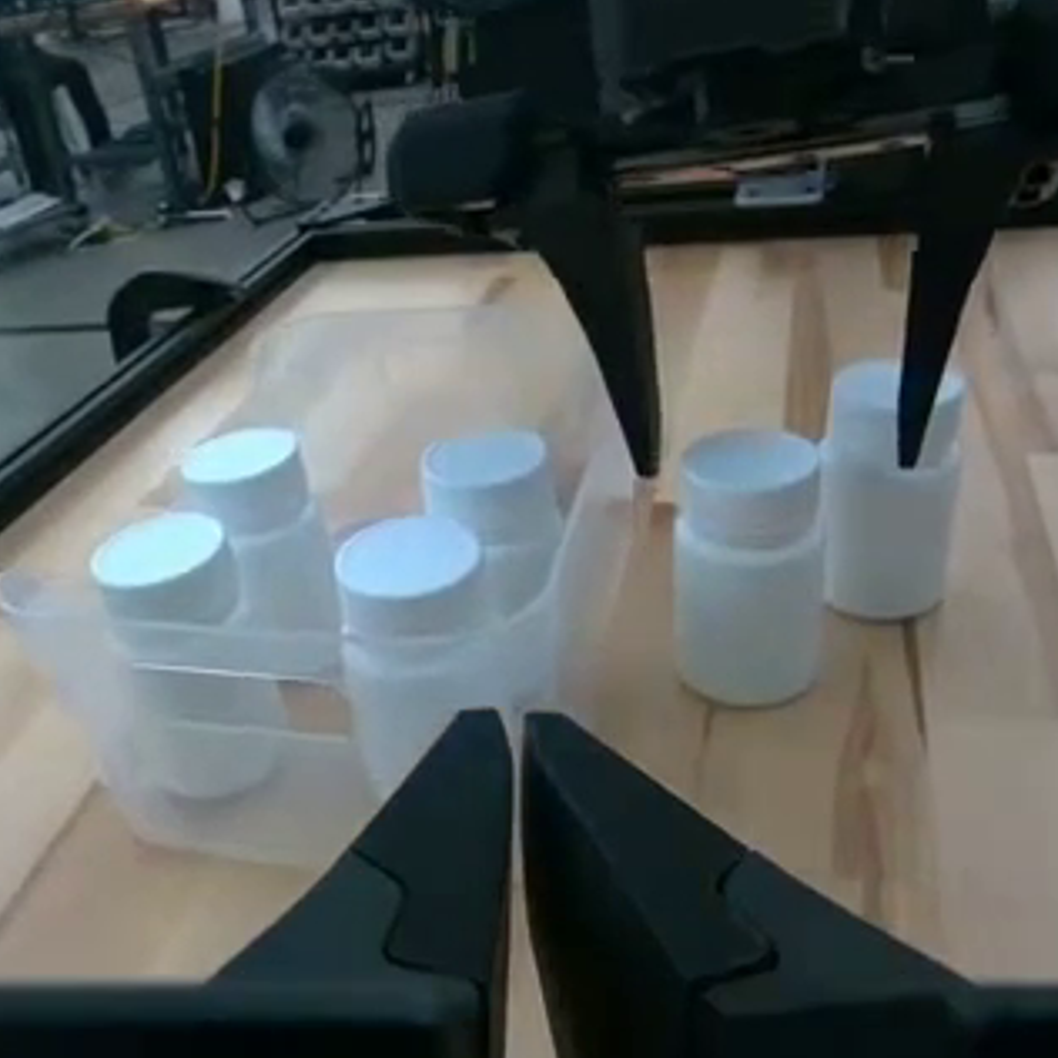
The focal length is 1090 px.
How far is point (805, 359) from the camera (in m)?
0.49
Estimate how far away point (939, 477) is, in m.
0.30
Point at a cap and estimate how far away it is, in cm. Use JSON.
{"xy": [246, 477], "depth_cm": 29.8}
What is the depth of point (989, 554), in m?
0.34
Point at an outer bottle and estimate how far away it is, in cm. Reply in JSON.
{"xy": [751, 470], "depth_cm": 27.1}
